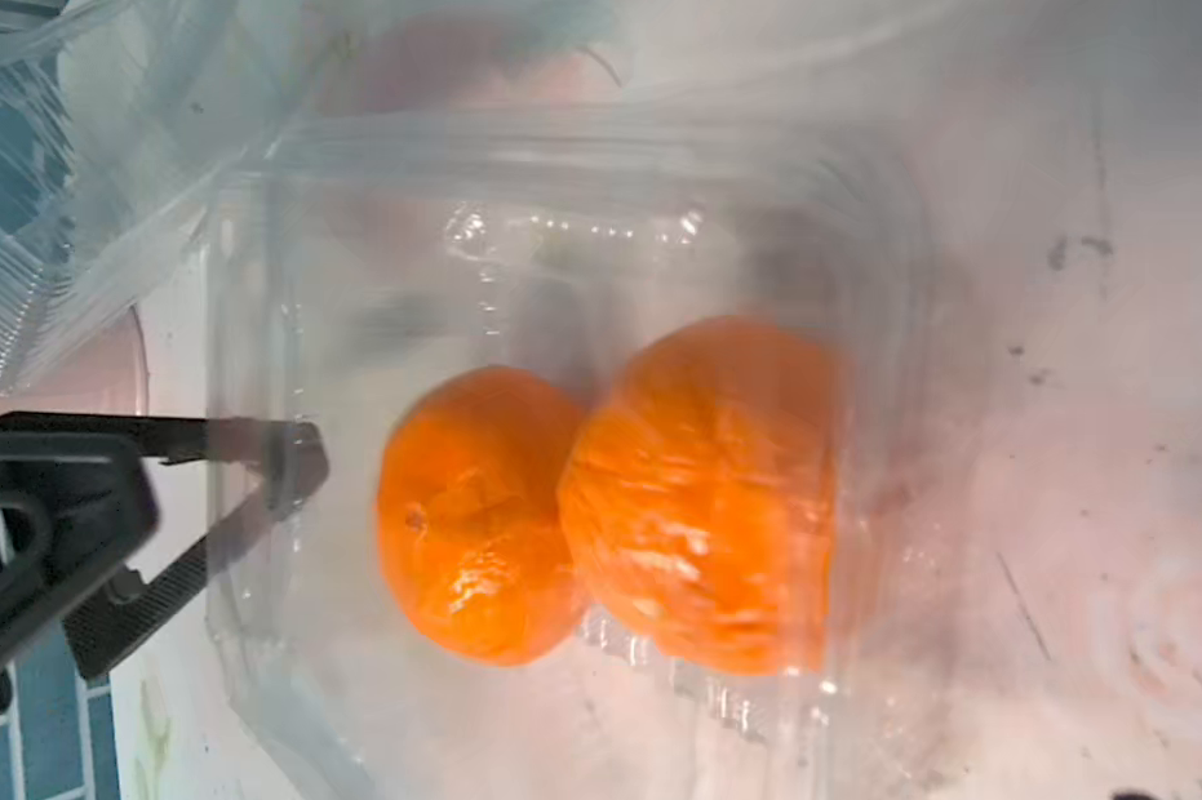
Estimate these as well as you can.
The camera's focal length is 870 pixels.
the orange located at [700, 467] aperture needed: 2.0in
